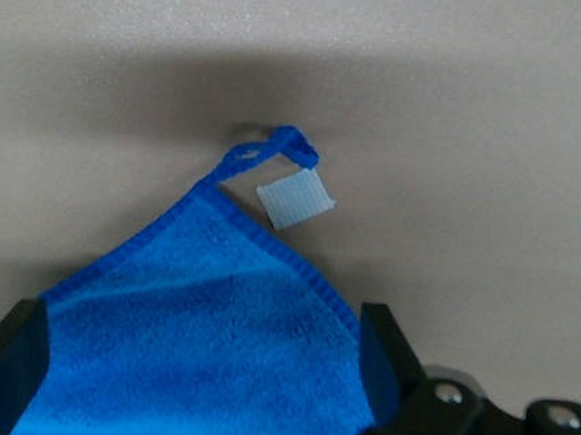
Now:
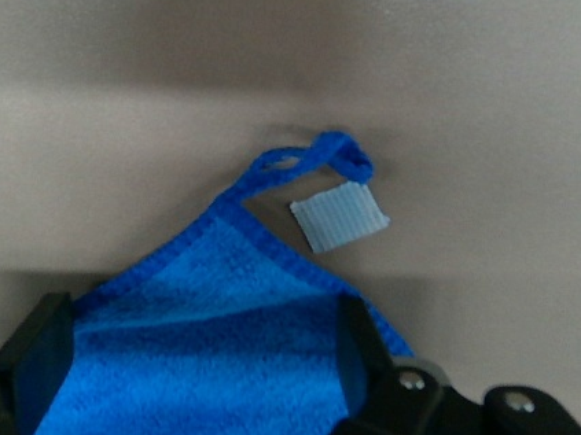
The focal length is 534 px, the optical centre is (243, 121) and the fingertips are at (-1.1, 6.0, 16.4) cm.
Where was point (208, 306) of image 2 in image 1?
[188, 270]
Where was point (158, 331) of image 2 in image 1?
[144, 296]
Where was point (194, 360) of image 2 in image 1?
[174, 321]
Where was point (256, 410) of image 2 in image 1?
[225, 368]
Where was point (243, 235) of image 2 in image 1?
[217, 210]
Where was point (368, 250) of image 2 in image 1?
[320, 228]
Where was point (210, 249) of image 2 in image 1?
[191, 222]
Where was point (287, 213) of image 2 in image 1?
[253, 194]
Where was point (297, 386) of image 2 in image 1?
[259, 346]
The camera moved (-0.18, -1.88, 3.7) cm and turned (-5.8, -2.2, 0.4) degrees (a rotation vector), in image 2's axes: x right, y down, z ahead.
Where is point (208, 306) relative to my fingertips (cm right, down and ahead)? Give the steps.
In image 1: (188, 270)
Lens distortion: small
Corrected for the turn = (188, 270) rotated by (5.8, 2.2, -0.4) degrees = (210, 213)
Parallax in y = 213 - 306 = -93 px
Pixels from centre = 213 - 121 = 92 px
Depth = (focal length × move down - pixels from centre × move ahead) / parallax = (534 × (-1.88) - 92 × 3.7) / (-93) = (-1003.92 - 340.4) / (-93) = -1344.32 / (-93) = 14.5 cm
Right of the camera = (x - centre x) × depth / focal length = (208 - 243) × 14.5 / 534 = -1.0 cm
Down from the camera = (y - centre y) × depth / focal length = (306 - 121) × 14.5 / 534 = 5.0 cm
From the fingertips = (right, down, depth) - fingertips = (-1.0, 5.0, 14.5) - (-1.1, 6.0, 16.4) = (0.1, -1.0, -1.9) cm
Would closing now pinch that exact spot? maybe
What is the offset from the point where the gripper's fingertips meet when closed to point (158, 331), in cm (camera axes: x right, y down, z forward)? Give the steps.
In image 1: (144, 296)
Lens distortion: small
Corrected for the turn = (144, 296) rotated by (5.8, 2.2, -0.4) degrees = (168, 238)
Parallax in y = 238 - 331 = -93 px
Pixels from centre = 238 - 121 = 117 px
Depth = (focal length × move down - pixels from centre × move ahead) / parallax = (534 × (-1.88) - 117 × 3.7) / (-93) = (-1003.92 - 432.9) / (-93) = -1436.82 / (-93) = 15.4 cm
Right of the camera = (x - centre x) × depth / focal length = (158 - 243) × 15.4 / 534 = -2.5 cm
Down from the camera = (y - centre y) × depth / focal length = (331 - 121) × 15.4 / 534 = 6.1 cm
From the fingertips = (right, down, depth) - fingertips = (-2.5, 6.1, 15.4) - (-1.1, 6.0, 16.4) = (-1.4, 0.1, -1.0) cm
Would closing now pinch that exact spot? yes
